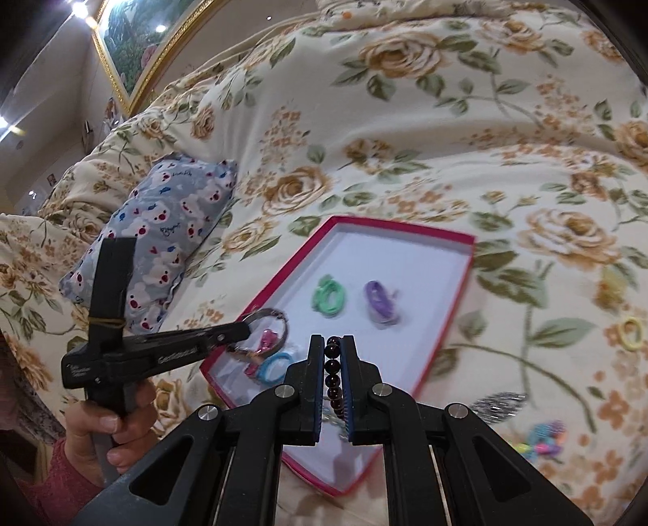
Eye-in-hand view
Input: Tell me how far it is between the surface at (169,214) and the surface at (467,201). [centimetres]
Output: 65
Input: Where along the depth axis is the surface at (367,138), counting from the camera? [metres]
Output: 0.45
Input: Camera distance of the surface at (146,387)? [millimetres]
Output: 141
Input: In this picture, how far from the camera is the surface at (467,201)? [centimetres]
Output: 32
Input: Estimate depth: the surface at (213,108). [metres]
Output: 0.57
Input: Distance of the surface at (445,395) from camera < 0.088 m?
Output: nope
